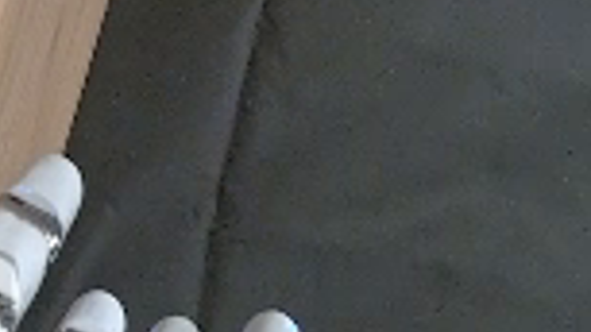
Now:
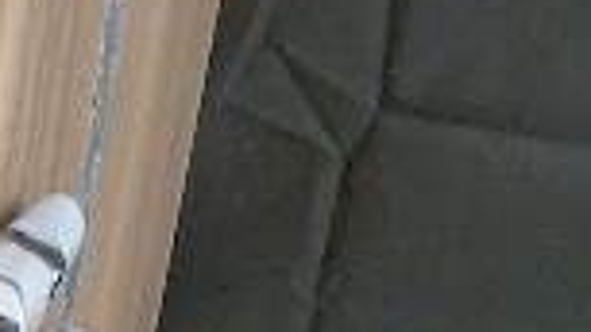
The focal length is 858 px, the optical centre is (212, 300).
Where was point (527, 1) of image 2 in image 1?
[334, 294]
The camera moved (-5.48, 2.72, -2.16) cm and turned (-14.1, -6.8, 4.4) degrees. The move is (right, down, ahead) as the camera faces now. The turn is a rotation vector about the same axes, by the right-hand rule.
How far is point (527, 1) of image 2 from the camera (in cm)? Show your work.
In image 1: (334, 294)
Lens distortion: small, but non-square pixels can throw off triangulation
Depth by eye: about 47.5 cm
